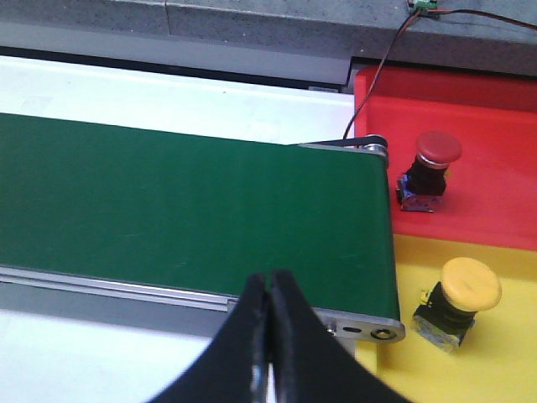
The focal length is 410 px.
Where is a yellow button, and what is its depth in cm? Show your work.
Position in the image: (471, 285)
Edges: (441, 284), (500, 284)
Span in pixels = 500 − 441 = 59 px
True span ≈ 3.7 cm
Depth = focal length × true span / span in pixels = 410 × 3.7 / 59 = 25.7 cm
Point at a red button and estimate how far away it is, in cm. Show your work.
Position in the image: (439, 147)
Edges: (418, 147), (461, 147)
Span in pixels = 461 − 418 = 43 px
True span ≈ 3.5 cm
Depth = focal length × true span / span in pixels = 410 × 3.5 / 43 = 33.4 cm
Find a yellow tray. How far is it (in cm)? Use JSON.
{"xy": [492, 368], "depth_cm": 30.9}
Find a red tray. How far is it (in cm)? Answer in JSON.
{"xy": [489, 111], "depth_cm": 51.2}
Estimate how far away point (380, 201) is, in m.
0.323
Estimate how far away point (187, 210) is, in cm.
31.1
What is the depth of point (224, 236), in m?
0.297
